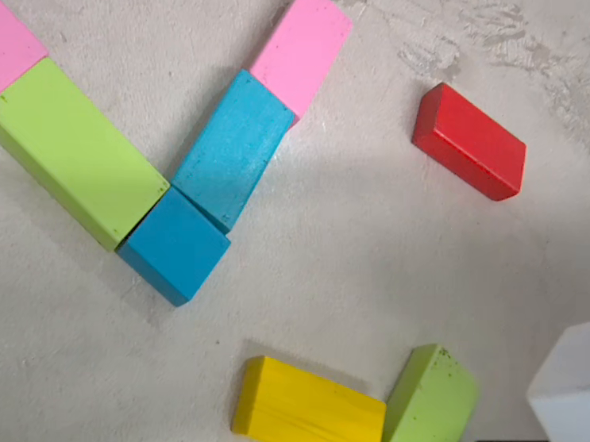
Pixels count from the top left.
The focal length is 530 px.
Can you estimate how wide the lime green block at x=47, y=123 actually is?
31 mm
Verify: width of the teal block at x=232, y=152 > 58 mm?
no
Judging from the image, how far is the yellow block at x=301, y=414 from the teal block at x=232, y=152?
99 mm
